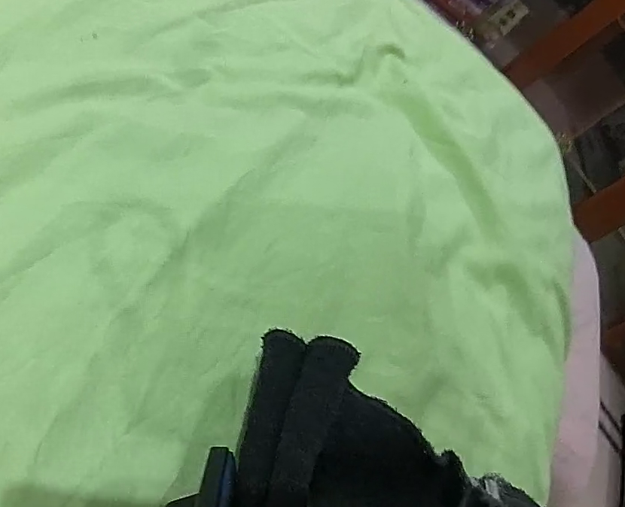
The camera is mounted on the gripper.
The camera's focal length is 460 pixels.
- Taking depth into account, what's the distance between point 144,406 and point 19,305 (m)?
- 0.049 m
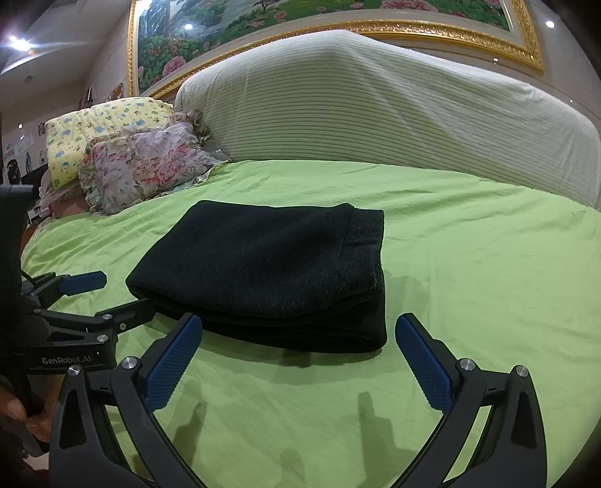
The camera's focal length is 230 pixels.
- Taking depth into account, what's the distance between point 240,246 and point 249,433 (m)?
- 0.153 m
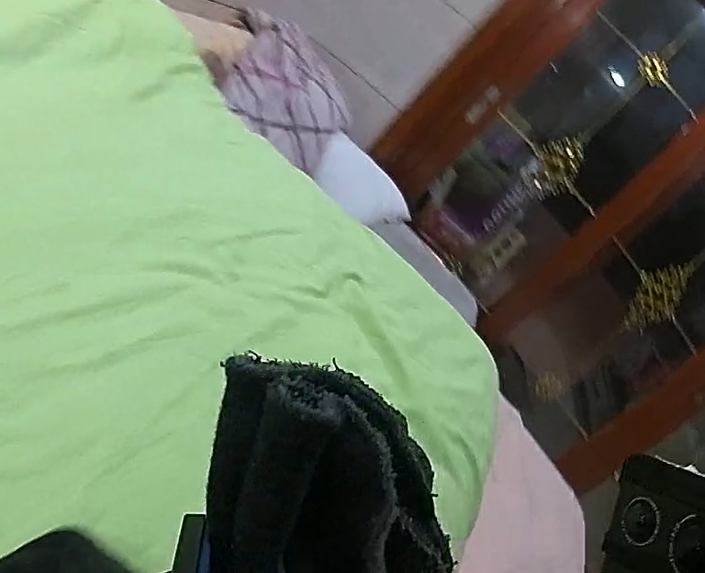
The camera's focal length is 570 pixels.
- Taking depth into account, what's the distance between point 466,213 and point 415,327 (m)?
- 1.910 m
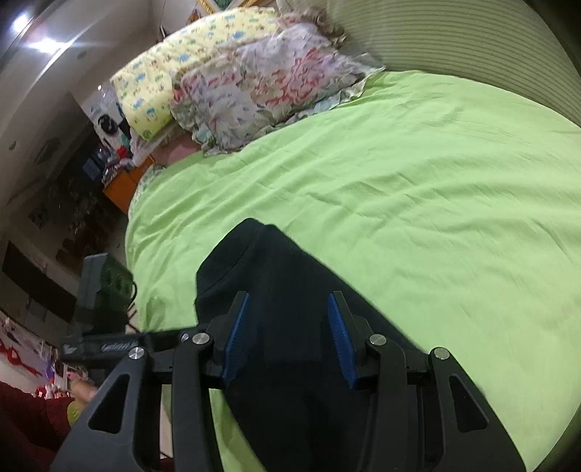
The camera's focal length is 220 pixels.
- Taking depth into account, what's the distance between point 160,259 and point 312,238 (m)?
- 0.279 m
